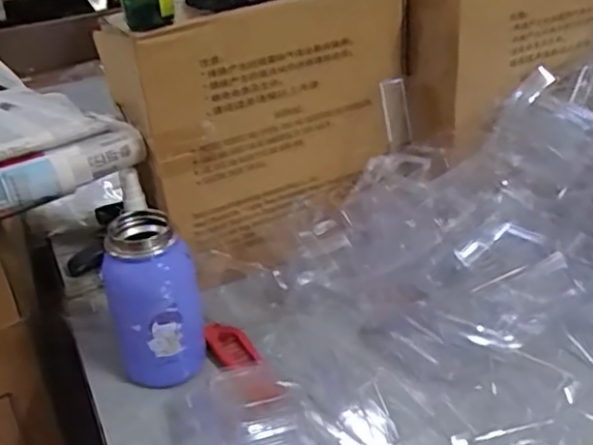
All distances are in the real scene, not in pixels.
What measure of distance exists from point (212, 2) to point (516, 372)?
1.375 feet

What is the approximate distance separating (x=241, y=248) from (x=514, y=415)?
1.013ft

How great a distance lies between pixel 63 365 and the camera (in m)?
0.722

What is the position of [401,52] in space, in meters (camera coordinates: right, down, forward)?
(0.107, -0.173, 0.678)

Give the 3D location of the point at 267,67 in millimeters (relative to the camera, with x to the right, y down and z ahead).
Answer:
(-27, -146, 619)

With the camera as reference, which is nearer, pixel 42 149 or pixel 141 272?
pixel 141 272

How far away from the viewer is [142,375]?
55.4cm

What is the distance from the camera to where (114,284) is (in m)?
0.519

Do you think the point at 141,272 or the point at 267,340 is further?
the point at 267,340

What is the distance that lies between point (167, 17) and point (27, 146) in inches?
6.70

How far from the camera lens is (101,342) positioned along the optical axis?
61.8 cm

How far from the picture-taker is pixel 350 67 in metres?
0.665

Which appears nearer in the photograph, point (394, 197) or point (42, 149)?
point (42, 149)

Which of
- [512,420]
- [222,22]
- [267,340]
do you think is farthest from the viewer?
[267,340]

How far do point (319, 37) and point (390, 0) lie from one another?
86mm

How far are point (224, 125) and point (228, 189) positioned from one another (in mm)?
67

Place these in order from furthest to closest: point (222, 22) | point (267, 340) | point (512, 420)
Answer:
point (267, 340) > point (222, 22) > point (512, 420)

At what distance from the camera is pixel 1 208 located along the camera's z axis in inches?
21.59

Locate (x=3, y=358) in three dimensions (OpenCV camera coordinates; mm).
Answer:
(-312, 145, 683)

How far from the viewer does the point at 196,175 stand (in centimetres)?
63.0

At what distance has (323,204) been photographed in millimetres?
713

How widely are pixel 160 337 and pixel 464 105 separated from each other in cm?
36.9

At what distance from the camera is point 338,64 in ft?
2.155
